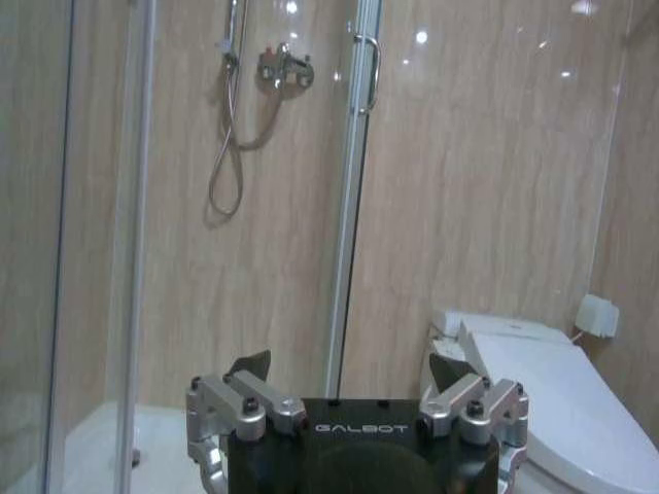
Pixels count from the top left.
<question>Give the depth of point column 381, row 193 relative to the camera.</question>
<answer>5 ft</answer>
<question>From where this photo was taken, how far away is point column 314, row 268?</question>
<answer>4 ft</answer>
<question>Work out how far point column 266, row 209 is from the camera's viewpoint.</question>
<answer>4 ft</answer>
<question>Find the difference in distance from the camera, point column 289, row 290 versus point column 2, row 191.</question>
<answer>3 ft</answer>
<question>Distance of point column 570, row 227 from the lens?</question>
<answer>5 ft</answer>
